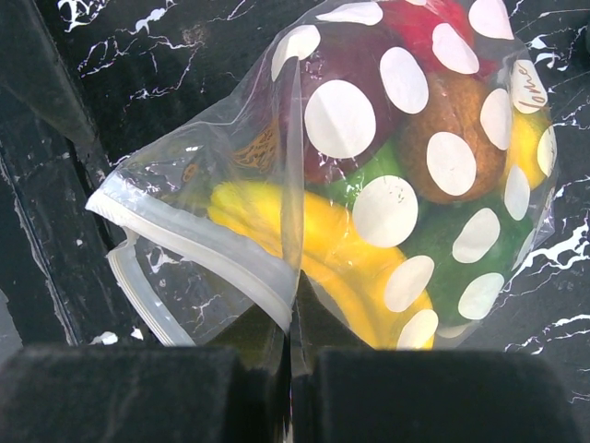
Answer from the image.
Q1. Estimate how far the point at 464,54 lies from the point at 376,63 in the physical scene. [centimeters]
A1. 5.1 cm

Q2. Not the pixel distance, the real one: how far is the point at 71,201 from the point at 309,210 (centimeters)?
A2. 29.8 cm

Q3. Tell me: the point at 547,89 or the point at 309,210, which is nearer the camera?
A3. the point at 309,210

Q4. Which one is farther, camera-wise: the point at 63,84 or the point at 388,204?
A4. the point at 63,84

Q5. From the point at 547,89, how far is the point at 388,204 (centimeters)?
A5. 21.6 cm

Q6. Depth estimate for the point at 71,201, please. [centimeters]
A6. 35.5 cm

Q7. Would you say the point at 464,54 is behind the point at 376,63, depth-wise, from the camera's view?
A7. yes

